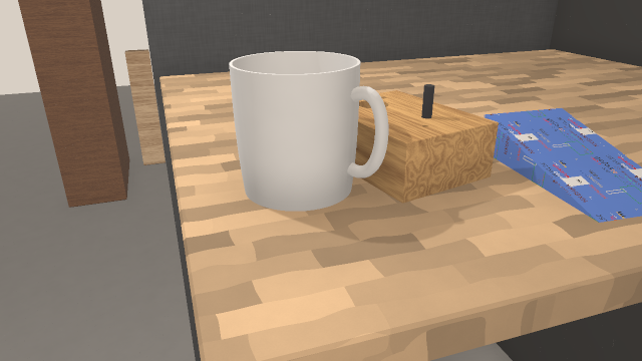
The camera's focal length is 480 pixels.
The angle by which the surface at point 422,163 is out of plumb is 0 deg.
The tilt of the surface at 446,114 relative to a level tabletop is 0 deg.
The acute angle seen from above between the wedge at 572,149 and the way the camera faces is 14 deg.
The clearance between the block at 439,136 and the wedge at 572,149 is 29 mm.
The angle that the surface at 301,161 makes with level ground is 87 deg.
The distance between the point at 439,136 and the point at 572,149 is 143 mm.
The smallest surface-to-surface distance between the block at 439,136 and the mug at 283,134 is 6 mm.
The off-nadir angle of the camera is 66 deg.
